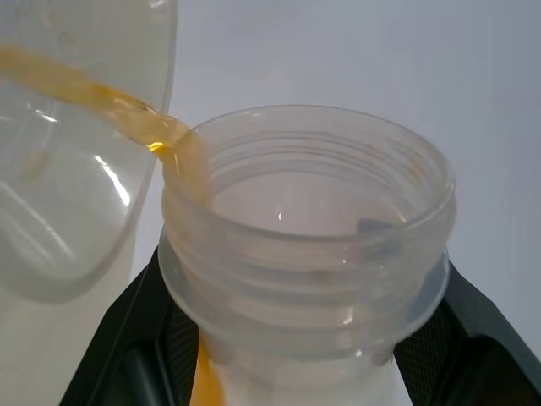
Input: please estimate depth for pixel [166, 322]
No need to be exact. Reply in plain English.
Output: 63 mm, roughly.
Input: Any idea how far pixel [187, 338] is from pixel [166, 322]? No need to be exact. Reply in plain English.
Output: Around 8 mm, point to point.
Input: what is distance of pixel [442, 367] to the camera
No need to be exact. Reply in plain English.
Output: Pixel [442, 367] sits about 66 mm away.
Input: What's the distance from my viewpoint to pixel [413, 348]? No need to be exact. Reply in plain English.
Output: Roughly 72 mm.
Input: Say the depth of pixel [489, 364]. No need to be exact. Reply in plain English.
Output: It's 61 mm away.
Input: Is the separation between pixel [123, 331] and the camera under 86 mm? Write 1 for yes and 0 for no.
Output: 1
